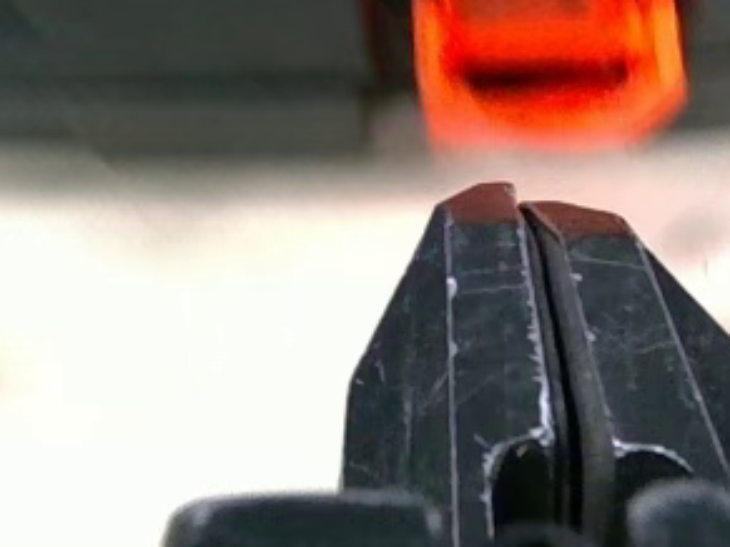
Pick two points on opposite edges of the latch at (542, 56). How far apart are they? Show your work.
Physical size ≈ 3.1 cm
Edges: (414, 64), (682, 49)
Size in pixels = √((682 - 414)² + (64 - 49)²) = 268 px
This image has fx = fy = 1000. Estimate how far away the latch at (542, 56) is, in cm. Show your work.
Depth = focal length × physical size / size in pixels = 1000 × 3.1 / 268 = 11.6 cm
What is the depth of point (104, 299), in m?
0.147
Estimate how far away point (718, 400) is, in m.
0.067
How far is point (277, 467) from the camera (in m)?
0.136
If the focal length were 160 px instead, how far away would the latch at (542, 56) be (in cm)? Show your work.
Depth = focal length × physical size / size in pixels = 160 × 3.1 / 268 = 1.9 cm
